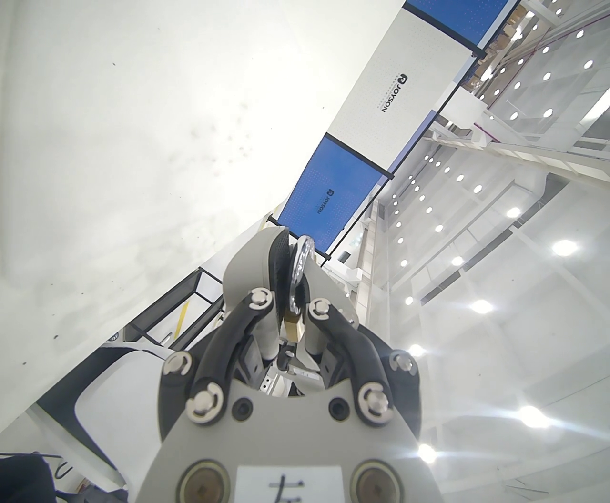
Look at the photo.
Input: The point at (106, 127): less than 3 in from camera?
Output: No.
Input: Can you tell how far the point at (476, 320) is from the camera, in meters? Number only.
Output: 7.781
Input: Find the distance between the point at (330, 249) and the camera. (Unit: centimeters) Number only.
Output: 373.4
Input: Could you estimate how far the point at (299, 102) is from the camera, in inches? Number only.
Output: 11.7
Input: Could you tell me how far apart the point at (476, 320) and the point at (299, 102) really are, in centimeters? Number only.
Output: 1016.1
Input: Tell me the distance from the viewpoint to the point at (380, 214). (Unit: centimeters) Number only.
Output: 1341.2
